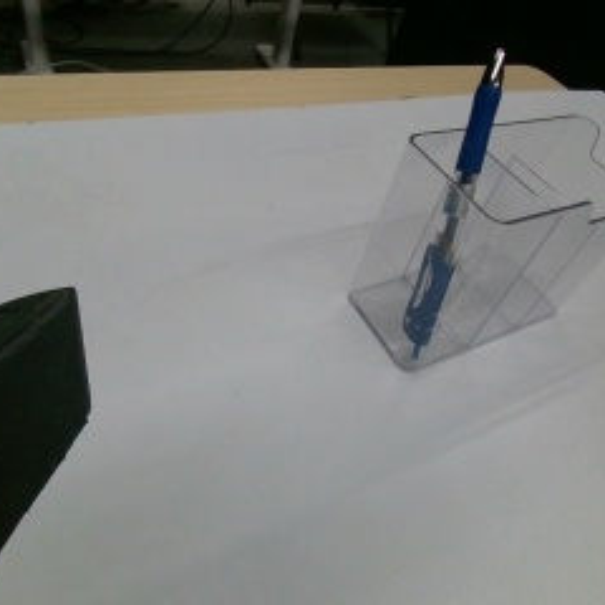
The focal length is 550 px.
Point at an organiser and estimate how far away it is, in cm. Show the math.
Position in the image: (528, 187)
Edge pixels: (356, 306), (591, 154)
Apparent size = sqrt((591 - 356)**2 + (306 - 154)**2) = 280 px
Actual size ~ 15.4 cm
Distance from the camera = focal length * actual size / apparent size = 550 * 15.4 / 280 = 30.2 cm
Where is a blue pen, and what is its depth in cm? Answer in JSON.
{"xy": [439, 263], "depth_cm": 24.1}
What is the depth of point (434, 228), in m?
0.24
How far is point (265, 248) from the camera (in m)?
0.32
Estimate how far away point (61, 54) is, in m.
1.64
